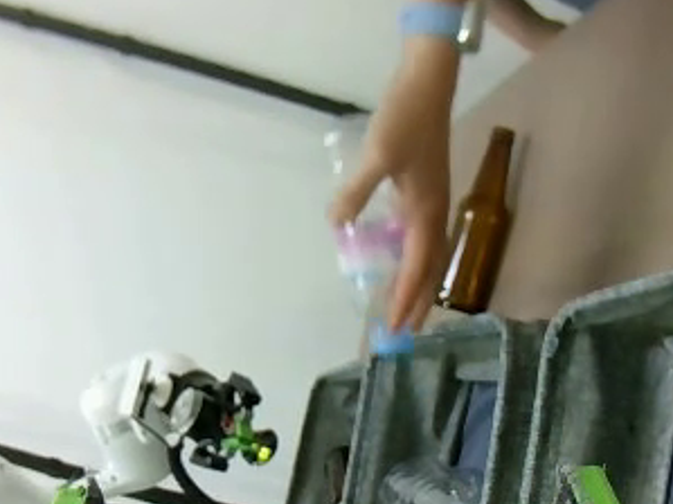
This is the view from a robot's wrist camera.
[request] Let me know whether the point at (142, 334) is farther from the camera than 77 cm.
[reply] Yes.
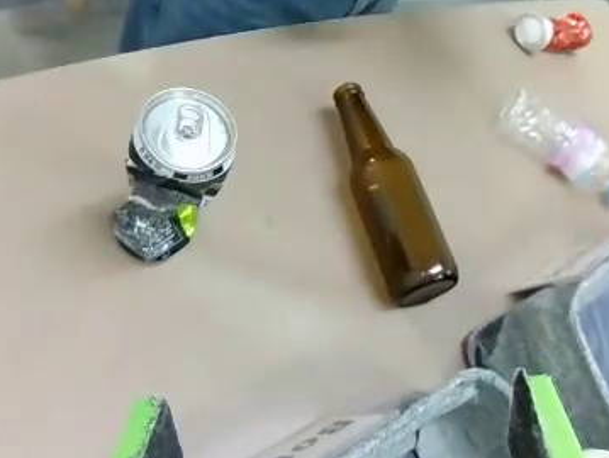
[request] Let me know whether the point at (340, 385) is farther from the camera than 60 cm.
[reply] No.
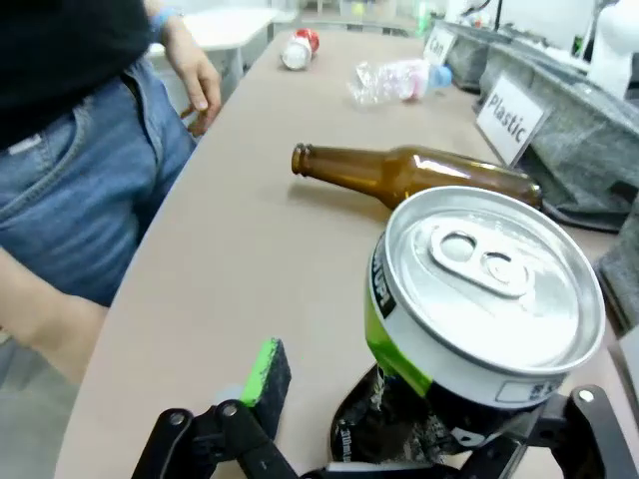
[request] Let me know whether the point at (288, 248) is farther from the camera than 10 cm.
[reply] Yes.
